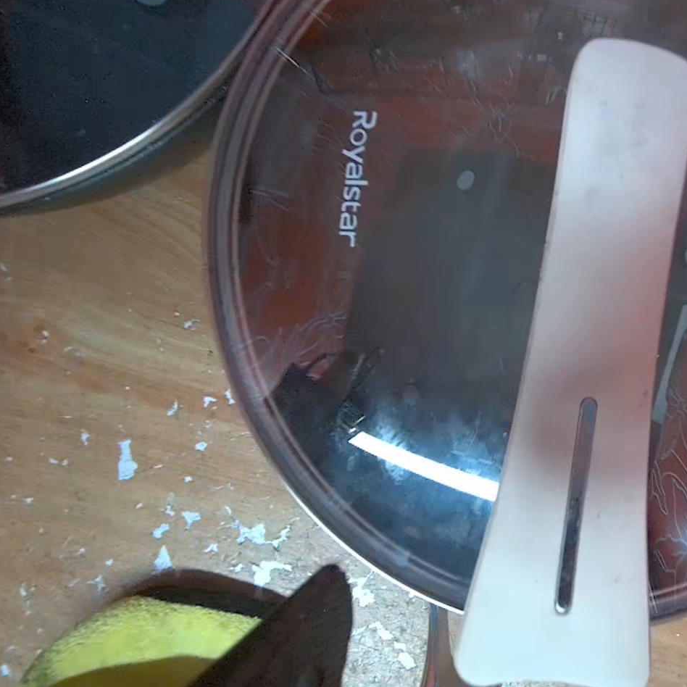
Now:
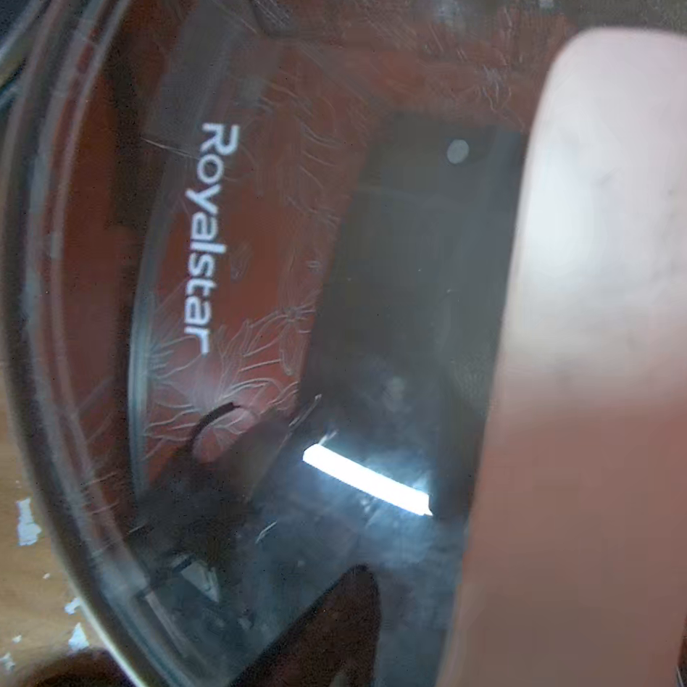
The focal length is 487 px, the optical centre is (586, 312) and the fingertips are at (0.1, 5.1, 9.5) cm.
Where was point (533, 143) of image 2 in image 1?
[567, 97]
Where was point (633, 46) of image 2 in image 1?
[614, 53]
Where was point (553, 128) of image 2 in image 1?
[580, 81]
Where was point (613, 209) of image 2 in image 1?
[608, 115]
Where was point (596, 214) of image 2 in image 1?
[601, 118]
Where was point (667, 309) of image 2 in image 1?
[638, 161]
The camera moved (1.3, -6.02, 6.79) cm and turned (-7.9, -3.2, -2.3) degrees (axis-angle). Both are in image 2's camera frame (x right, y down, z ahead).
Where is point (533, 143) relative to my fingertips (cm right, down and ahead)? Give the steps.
Same point in image 1: (567, 97)
Lens distortion: small, but non-square pixels can throw off triangulation
Depth ≈ 7.6 cm
Right of the camera = (x − centre x) × depth ÷ focal length = (533 − 586) × 7.6 ÷ 487 = -0.8 cm
Down from the camera = (y − centre y) × depth ÷ focal length = (143 − 312) × 7.6 ÷ 487 = -2.6 cm
Offset = (right, down, depth) − fingertips = (-0.8, -2.6, 7.6) − (0.1, 5.1, 9.5) = (-0.9, -7.7, -1.9) cm
Between the fingers? no
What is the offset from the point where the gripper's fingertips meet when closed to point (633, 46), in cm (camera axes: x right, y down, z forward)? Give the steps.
Same point in image 1: (614, 53)
Lens distortion: small, but non-square pixels can throw off triangulation
Depth ≈ 7.6 cm
Right of the camera ≈ 0.7 cm
Down from the camera ≈ -3.9 cm
Offset = (right, down, depth) − fingertips = (0.7, -3.9, 7.6) − (0.1, 5.1, 9.5) = (0.6, -9.0, -1.9) cm
Between the fingers? no
